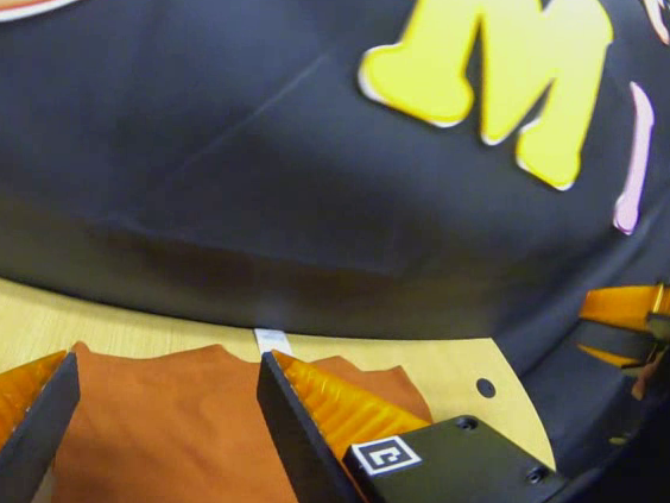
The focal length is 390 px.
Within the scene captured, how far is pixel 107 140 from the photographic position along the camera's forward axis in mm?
203

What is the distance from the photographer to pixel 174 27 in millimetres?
170

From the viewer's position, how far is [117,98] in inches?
7.32

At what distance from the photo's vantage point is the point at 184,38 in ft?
0.578

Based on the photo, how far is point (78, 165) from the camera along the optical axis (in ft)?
0.680

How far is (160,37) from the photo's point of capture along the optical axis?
171 millimetres
